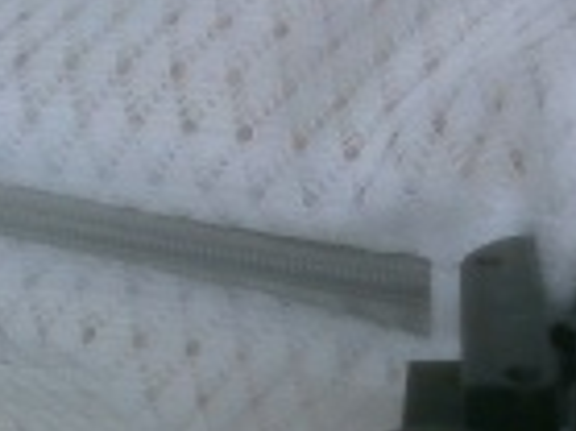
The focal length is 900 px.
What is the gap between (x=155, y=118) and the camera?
14.4cm

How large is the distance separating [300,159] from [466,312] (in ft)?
0.14

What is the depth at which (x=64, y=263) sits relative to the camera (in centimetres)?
14.9

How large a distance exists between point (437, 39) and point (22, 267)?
2.90 inches

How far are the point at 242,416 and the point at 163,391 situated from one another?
13mm

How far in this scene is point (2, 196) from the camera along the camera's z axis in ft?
0.51

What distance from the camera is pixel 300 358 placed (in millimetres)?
139

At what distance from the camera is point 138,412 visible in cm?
15.5

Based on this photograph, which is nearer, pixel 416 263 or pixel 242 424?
pixel 416 263

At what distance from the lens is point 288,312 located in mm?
137

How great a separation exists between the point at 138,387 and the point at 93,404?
13 millimetres

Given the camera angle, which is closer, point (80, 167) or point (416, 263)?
point (416, 263)

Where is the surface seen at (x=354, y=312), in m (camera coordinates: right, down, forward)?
(0.010, 0.014, 0.133)

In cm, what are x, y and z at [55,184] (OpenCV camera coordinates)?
(-3.5, -0.5, 15.1)

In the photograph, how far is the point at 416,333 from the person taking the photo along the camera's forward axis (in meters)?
0.13

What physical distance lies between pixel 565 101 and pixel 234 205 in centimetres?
4.6

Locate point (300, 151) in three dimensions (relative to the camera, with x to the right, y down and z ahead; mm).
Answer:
(2, -8, 122)

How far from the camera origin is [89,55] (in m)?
0.15

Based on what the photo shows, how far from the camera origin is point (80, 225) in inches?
5.93

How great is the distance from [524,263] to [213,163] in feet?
0.17
